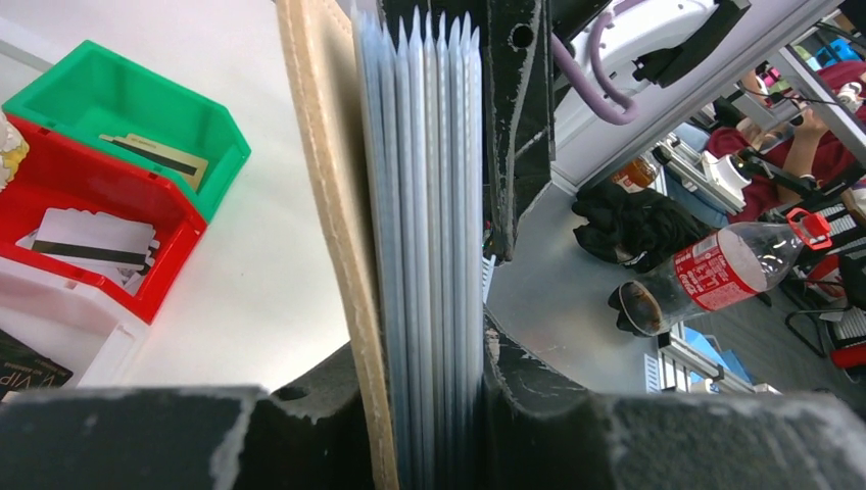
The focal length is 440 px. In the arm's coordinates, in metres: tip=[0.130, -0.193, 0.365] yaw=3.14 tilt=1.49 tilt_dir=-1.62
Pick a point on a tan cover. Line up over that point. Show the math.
Tan cover: pixel (344, 179)
Going straight down, the gripper lands at: (257, 456)
Gap right in the image ≈ -0.051 m, ignoring height (the point only appears right of the landing spot because of the viewpoint)
Gap up in the image ≈ -0.019 m, ignoring height (the point only appears above the landing spot because of the viewpoint)
Image right, in the arm's axes = (cos(yaw), sin(yaw)) = (cos(3.14), sin(3.14)) = (-1.000, 0.002)
Image up, in the arm's axes = (-sin(yaw), cos(yaw)) = (-0.002, -1.000)
Move = gap right × image right + gap up × image up = -0.051 × (-1.000, 0.002) + (-0.019) × (-0.002, -1.000) = (0.051, 0.019) m
New position = tip + move = (0.130, -0.193) + (0.051, 0.019) = (0.181, -0.174) m
Distance to move = √(0.051² + 0.019²) = 0.054 m
Lined up before moving (within 0.02 m)? 0.054 ≥ 0.02, so no
